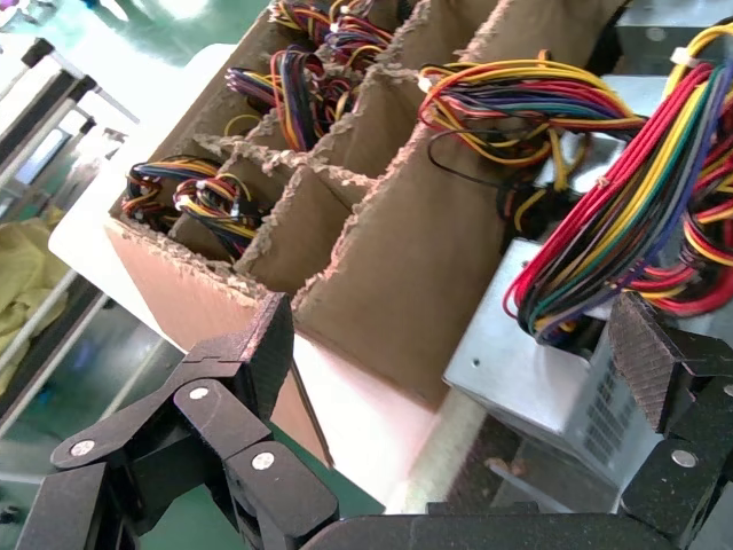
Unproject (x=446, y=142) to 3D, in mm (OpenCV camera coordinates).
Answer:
(46, -76, 286)

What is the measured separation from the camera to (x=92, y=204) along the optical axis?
44.69 inches

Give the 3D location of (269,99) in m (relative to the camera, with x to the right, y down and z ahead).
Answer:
(-0.078, -0.144, 0.421)

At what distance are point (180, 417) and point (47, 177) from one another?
2.452 meters

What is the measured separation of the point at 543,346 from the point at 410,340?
9.7 cm

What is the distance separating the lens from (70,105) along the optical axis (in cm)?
142.6

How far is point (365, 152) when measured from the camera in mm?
371

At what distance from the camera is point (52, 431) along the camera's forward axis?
6.770 feet

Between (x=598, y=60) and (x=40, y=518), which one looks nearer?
(x=40, y=518)

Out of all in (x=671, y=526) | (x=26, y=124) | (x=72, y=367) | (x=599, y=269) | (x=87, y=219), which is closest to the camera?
(x=671, y=526)

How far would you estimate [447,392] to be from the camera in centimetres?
36.5

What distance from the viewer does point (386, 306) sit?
0.964 ft

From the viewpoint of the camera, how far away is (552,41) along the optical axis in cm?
33.0

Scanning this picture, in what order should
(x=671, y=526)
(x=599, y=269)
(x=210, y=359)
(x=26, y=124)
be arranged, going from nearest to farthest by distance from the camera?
(x=671, y=526) → (x=210, y=359) → (x=599, y=269) → (x=26, y=124)

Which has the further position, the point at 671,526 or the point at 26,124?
the point at 26,124

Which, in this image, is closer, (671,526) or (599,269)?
(671,526)

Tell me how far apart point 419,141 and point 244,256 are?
0.138 m

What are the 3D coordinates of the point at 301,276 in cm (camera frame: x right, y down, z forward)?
(-4.5, 0.1, 36.1)

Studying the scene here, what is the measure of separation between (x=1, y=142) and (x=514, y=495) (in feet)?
4.951

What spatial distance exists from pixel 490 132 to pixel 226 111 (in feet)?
0.929

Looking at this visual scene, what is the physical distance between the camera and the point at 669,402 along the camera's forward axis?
108mm

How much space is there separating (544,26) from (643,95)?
0.101 m

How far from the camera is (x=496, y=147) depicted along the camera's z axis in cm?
27.1
